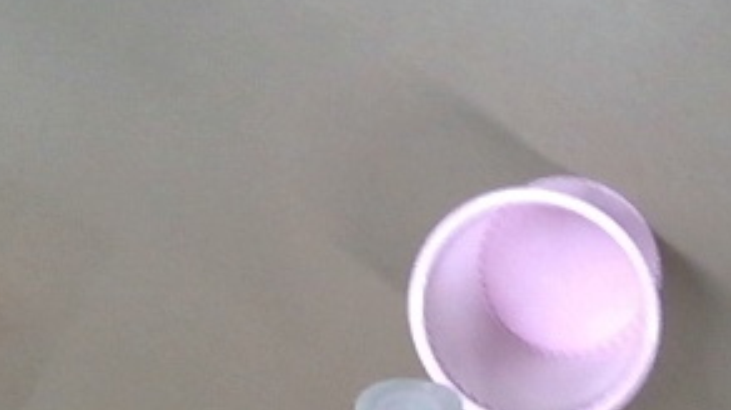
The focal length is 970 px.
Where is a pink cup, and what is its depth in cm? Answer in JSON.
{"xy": [534, 283], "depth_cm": 43.4}
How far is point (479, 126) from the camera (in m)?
0.434
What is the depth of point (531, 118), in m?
0.428
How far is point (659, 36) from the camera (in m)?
0.409
